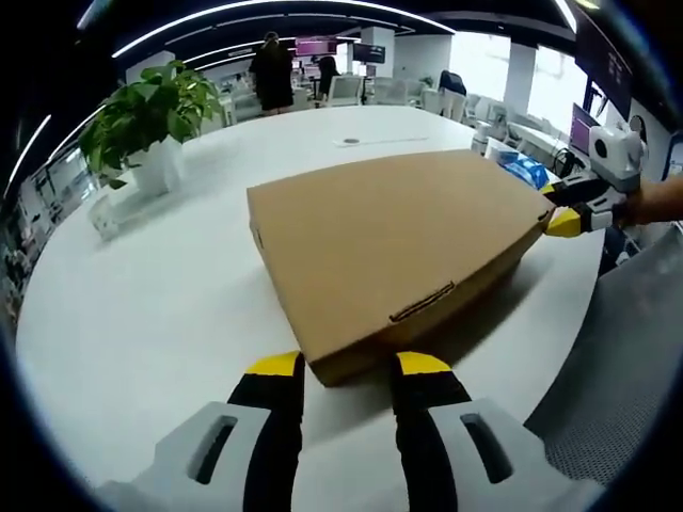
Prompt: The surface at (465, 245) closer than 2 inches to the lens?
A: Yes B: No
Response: B

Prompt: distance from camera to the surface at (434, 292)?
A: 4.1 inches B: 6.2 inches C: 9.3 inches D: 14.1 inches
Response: A

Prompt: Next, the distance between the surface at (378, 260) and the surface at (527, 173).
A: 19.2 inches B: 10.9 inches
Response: A

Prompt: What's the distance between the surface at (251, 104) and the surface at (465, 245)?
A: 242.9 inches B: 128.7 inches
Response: B

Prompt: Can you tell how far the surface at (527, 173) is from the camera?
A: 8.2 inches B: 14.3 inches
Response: B

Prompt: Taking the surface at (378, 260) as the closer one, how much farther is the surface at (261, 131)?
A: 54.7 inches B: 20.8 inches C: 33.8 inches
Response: B

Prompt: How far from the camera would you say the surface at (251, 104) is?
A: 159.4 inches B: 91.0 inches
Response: B

